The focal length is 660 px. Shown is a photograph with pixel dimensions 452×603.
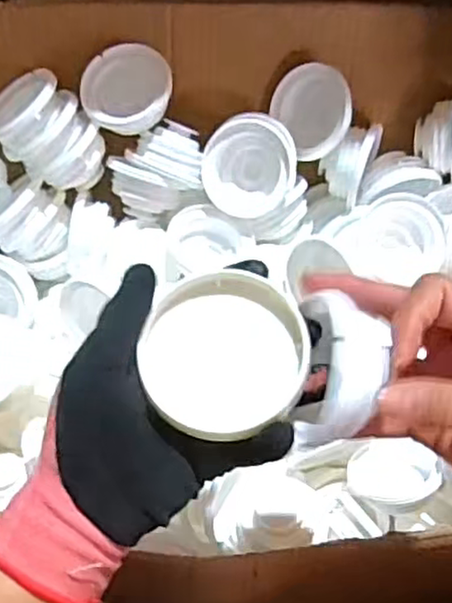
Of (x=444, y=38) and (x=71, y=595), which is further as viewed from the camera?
(x=444, y=38)

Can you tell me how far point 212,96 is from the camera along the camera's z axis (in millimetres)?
677

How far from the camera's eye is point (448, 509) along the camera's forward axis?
505mm

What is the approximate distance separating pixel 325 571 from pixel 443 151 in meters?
0.361

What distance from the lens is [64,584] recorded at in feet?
0.914

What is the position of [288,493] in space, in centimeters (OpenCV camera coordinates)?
(5.1, 15.5, 52.0)

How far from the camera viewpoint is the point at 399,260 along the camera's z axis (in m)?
0.576

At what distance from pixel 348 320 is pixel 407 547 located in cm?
20.4

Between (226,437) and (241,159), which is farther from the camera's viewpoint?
(241,159)

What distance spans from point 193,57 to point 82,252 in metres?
0.231

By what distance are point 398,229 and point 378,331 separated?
290mm

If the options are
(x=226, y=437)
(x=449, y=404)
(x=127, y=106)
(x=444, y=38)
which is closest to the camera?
(x=449, y=404)

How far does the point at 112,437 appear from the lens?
0.960 feet

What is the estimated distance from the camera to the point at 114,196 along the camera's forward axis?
59.7 cm

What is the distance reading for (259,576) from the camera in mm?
414

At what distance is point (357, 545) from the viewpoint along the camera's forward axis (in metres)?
0.427

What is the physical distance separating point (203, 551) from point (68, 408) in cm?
23.9

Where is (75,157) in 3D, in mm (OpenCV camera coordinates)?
(-124, -115, 568)

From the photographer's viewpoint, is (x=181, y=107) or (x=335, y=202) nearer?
(x=335, y=202)

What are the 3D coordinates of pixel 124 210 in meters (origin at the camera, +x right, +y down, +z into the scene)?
(-0.089, -0.076, 0.595)

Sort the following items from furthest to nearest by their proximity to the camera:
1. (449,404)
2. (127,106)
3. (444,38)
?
(444,38), (127,106), (449,404)

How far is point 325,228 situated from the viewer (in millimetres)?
617
